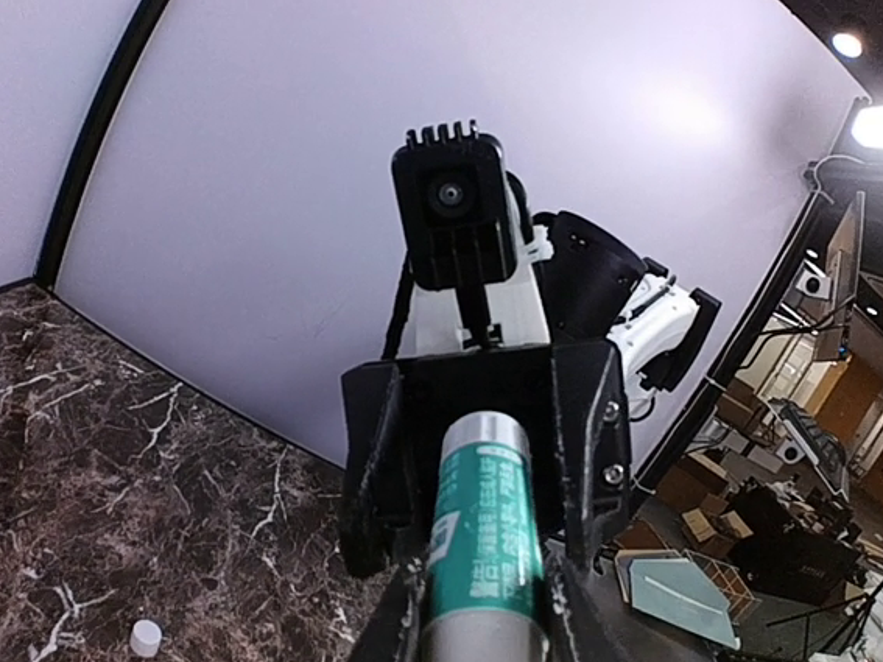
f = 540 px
For the arm to point straight at the small white cap at (145, 640), its up/down shift in the gripper's own frame is 26.7 centimetres down.
The left-right offset of the small white cap at (145, 640) with respect to the end effector is 25.1 centimetres left.
The along-axis distance from the fingertips to the small white cap at (145, 640) works out to 10.1 centimetres.
